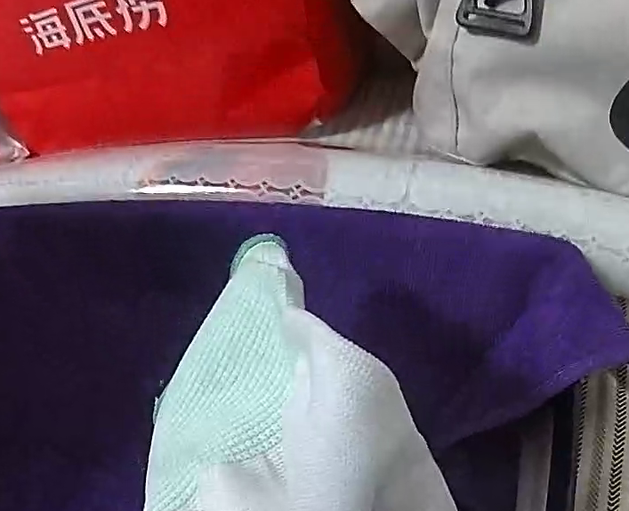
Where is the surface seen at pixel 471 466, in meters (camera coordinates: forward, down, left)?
(0.146, 0.060, -0.046)

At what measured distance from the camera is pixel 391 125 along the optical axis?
11.58 inches

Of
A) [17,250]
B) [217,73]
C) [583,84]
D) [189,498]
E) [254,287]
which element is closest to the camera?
[189,498]

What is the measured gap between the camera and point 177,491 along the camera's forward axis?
107 mm

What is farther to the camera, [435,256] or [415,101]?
[415,101]

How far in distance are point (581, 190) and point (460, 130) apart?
5.6cm

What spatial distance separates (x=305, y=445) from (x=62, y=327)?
0.539ft

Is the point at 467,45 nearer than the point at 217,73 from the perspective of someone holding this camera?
Yes

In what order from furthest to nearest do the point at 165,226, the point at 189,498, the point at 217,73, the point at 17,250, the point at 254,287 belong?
the point at 217,73 → the point at 17,250 → the point at 165,226 → the point at 254,287 → the point at 189,498

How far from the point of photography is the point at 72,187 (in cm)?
24.0

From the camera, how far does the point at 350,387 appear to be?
103mm

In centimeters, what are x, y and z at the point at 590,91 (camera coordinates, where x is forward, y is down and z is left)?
(18.2, -6.8, -10.0)

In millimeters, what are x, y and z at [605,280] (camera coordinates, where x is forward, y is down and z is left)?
(181, 4, -106)

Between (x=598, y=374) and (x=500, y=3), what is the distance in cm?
14.5

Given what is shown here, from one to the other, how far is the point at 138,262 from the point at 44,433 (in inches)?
3.13

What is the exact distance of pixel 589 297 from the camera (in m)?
0.15

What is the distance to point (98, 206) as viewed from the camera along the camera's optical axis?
0.738ft

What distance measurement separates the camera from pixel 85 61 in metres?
0.28

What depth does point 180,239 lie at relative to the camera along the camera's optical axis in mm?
213

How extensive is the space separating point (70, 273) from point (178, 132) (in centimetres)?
10.6

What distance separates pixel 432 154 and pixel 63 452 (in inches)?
7.76

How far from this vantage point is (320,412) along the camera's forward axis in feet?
0.33

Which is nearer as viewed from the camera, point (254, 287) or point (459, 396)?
point (254, 287)
